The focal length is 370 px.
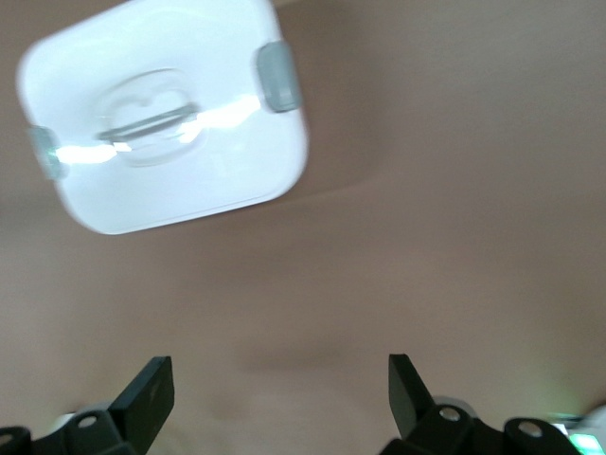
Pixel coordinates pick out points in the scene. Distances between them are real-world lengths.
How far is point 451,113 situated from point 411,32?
0.377ft

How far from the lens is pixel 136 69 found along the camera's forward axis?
406 millimetres

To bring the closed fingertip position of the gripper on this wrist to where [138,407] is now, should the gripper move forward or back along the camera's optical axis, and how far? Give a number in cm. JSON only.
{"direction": "back", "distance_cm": 4.5}

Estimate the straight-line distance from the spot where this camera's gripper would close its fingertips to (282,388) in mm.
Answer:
563

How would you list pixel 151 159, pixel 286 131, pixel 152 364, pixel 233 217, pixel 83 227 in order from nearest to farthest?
pixel 152 364 → pixel 286 131 → pixel 151 159 → pixel 233 217 → pixel 83 227

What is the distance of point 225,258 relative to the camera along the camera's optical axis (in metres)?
0.62

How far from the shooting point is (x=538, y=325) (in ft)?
1.75

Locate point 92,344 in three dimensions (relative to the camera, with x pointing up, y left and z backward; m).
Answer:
(-0.241, 0.444, -0.757)

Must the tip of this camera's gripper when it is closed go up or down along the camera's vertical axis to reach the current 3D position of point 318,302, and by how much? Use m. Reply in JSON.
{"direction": "down", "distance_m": 0.062}

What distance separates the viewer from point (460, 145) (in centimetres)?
49.1

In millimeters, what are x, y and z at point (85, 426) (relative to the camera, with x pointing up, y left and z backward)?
(-55, 61, -101)

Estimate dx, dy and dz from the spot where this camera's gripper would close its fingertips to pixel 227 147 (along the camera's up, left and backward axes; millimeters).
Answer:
(151, 76, -246)

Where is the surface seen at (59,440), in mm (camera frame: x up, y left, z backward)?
(-58, 67, -100)

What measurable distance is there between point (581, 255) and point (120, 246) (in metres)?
0.74

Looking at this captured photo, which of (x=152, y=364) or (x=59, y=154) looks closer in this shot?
(x=152, y=364)

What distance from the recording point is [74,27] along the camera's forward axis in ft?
1.34

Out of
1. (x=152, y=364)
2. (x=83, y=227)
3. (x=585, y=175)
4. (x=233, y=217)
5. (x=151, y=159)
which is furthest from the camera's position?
(x=83, y=227)

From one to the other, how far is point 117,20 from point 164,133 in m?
0.13

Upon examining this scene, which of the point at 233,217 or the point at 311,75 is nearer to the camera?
the point at 311,75

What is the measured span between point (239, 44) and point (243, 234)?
0.999ft

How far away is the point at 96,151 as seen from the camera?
0.44 meters

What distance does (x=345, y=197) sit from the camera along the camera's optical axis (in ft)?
1.79

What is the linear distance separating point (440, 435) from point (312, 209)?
0.48 meters

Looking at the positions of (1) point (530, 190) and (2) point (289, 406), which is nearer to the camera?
(1) point (530, 190)

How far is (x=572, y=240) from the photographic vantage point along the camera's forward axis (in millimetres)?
492

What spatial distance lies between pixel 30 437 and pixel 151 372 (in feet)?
0.12

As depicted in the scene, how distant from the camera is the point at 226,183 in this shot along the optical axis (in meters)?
0.42
